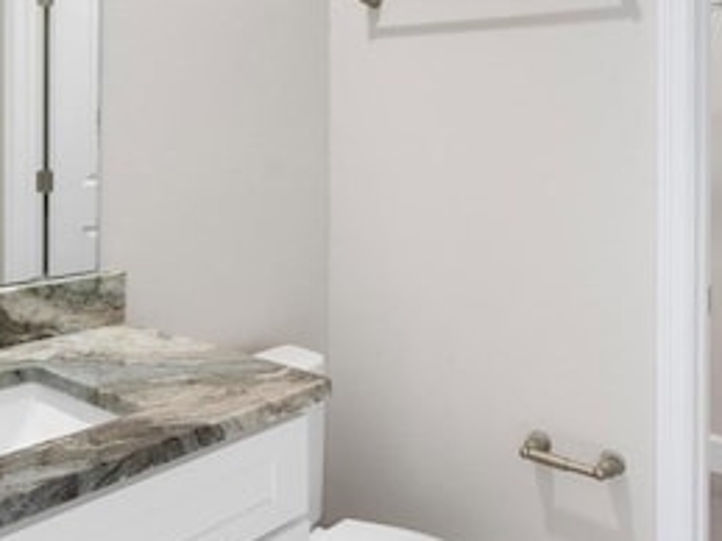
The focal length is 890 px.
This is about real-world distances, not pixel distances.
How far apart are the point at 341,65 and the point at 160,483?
1259 millimetres

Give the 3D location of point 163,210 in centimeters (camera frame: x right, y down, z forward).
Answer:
(-40, -13, 180)

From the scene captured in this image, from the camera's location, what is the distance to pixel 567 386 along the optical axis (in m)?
1.88

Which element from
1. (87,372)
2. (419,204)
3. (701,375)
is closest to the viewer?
(87,372)

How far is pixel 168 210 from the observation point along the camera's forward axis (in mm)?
1811

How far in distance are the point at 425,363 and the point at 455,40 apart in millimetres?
741

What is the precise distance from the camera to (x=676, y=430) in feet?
5.67

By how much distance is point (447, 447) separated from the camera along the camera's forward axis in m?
2.10

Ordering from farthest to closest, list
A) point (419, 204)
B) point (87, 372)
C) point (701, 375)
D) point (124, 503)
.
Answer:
1. point (419, 204)
2. point (701, 375)
3. point (87, 372)
4. point (124, 503)

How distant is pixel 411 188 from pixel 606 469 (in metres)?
0.71

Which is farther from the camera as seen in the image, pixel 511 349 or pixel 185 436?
pixel 511 349

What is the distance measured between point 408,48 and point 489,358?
28.1 inches

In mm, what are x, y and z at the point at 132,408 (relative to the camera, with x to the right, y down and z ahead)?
(-314, 183, 1249)

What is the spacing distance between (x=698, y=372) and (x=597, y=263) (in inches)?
10.5

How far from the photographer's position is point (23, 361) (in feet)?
4.74

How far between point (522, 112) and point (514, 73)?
3.3 inches

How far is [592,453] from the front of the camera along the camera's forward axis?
186 cm

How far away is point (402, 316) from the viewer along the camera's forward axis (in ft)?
6.99

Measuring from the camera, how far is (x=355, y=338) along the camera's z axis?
2.22m

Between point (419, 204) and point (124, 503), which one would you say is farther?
point (419, 204)

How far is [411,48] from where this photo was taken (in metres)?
2.00

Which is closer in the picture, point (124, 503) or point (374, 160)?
point (124, 503)

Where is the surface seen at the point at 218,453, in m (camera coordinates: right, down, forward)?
(-0.19, 0.23, 1.22)
